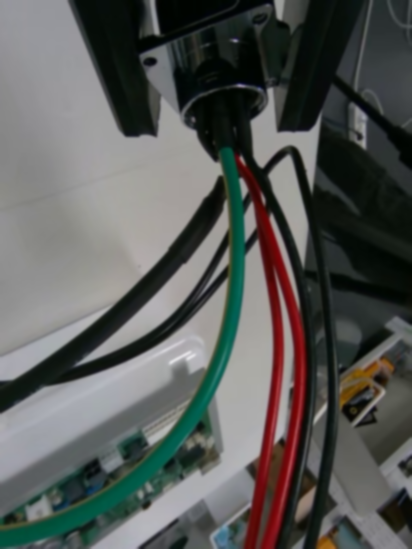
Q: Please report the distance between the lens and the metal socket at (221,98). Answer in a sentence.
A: The distance between the lens and the metal socket at (221,98) is 0.09 meters.
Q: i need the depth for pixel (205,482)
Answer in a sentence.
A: Pixel (205,482) has a depth from the camera of 0.84 meters.
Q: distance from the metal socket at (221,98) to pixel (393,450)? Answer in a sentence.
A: distance from the metal socket at (221,98) to pixel (393,450) is roughly 3.10 meters
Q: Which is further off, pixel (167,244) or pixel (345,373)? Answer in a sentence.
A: Of pixel (167,244) and pixel (345,373), the one sitting further away is pixel (345,373).
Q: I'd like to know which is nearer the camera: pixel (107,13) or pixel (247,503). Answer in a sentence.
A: Of pixel (247,503) and pixel (107,13), the one nearer the lens is pixel (107,13).
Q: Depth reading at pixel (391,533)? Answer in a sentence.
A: From where the picture was taken, pixel (391,533) is about 1.94 meters away.
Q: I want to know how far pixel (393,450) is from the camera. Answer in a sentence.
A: The range from the camera to pixel (393,450) is 2.50 meters.
